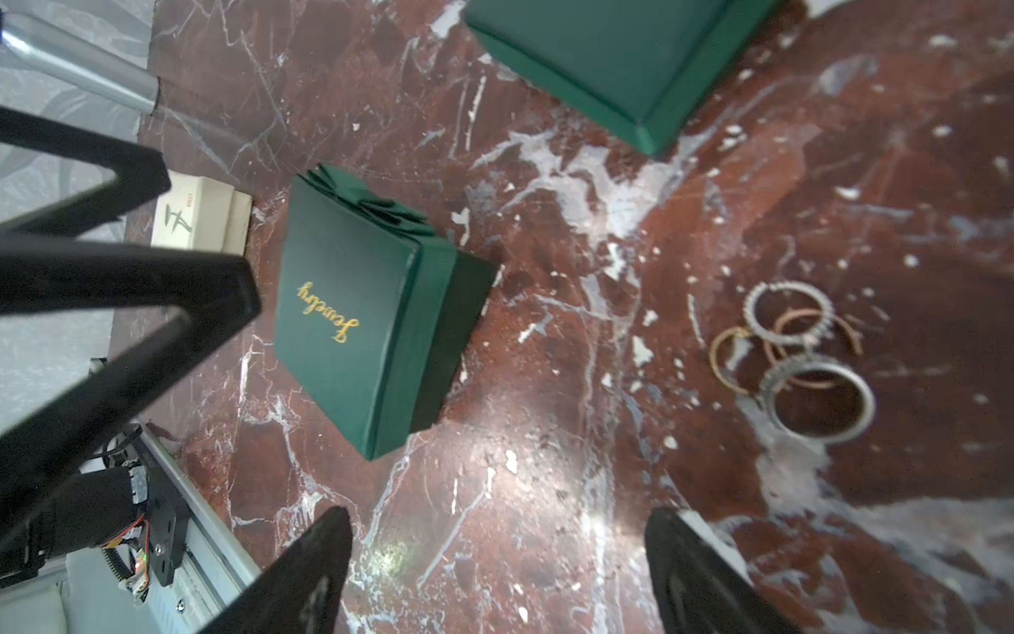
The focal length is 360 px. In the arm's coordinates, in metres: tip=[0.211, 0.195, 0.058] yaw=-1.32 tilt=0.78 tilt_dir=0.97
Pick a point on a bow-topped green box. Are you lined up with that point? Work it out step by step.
Bow-topped green box: at (357, 317)
Going straight down, the gripper lands at: (569, 472)
Offset right in the image: about -0.063 m
Offset up in the image: about 0.053 m
Image right, in the arm's axes = (cos(yaw), sin(yaw)) = (cos(-1.32), sin(-1.32)) = (0.248, -0.969)
Image up, in the arm's axes = (-sin(yaw), cos(yaw)) = (0.969, 0.248)
Move = offset right * image right + offset up * image up = -0.063 * (0.248, -0.969) + 0.053 * (0.969, 0.248) = (0.036, 0.074) m
Target = tip + move = (0.211, 0.195) + (0.036, 0.074) = (0.247, 0.269) m
Distance to move = sqrt(0.036^2 + 0.074^2) = 0.082 m
Lined up (within 0.02 m)? 0.082 >= 0.02, so no
